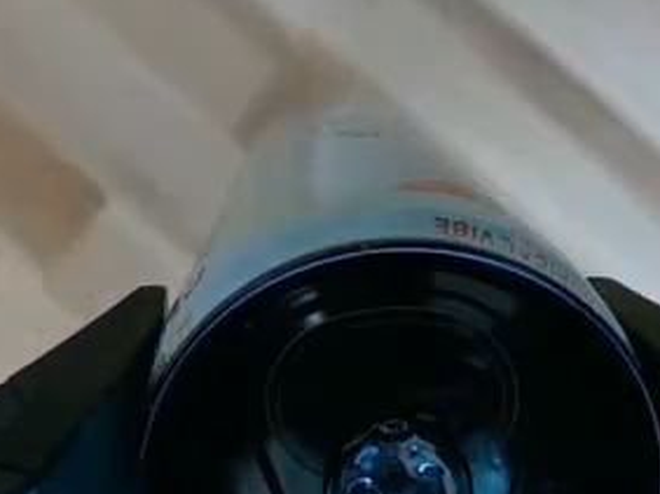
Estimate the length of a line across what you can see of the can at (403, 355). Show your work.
Actual span ≈ 4.6 cm
Opposite edges: (157, 355), (633, 355)
Span in pixels = 633 - 157 = 476 px
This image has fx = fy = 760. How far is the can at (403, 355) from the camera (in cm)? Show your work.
Depth = focal length · actual span / span in pixels = 760 · 4.6 / 476 = 7.3 cm
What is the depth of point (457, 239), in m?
0.072
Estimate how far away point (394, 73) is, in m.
0.251
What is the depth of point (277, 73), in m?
0.256
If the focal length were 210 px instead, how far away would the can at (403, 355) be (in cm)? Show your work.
Depth = focal length · actual span / span in pixels = 210 · 4.6 / 476 = 2.0 cm
